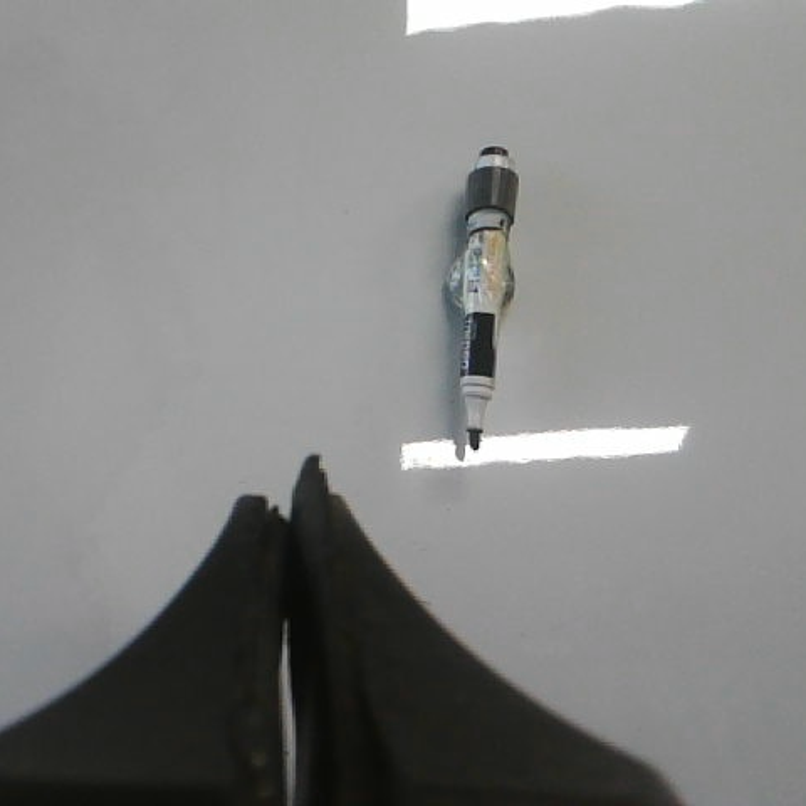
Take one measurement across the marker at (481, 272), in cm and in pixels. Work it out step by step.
Actual size ≈ 13.5 cm
Endpoints: (473, 447), (487, 148)
Size in pixels = √((487 − 473)² + (447 − 148)²) = 299 px
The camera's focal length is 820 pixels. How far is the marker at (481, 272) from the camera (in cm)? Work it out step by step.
Distance = focal length × actual size / size in pixels = 820 × 13.5 / 299 = 37.0 cm
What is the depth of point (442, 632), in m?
0.085
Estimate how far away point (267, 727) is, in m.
0.065
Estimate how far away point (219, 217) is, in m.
0.398
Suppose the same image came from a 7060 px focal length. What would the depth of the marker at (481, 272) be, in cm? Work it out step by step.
Distance = focal length × actual size / size in pixels = 7060 × 13.5 / 299 = 318.8 cm
